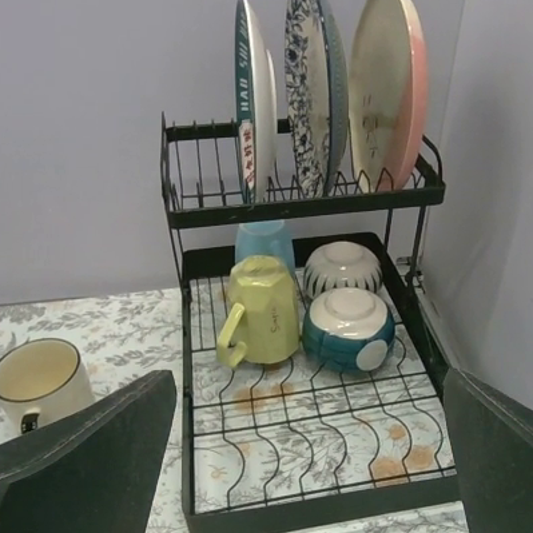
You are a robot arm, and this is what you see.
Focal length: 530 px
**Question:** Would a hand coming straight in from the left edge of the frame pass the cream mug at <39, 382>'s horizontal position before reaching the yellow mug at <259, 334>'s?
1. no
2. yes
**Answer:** 2. yes

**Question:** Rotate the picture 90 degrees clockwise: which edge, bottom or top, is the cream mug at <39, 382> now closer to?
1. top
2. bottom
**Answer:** 1. top

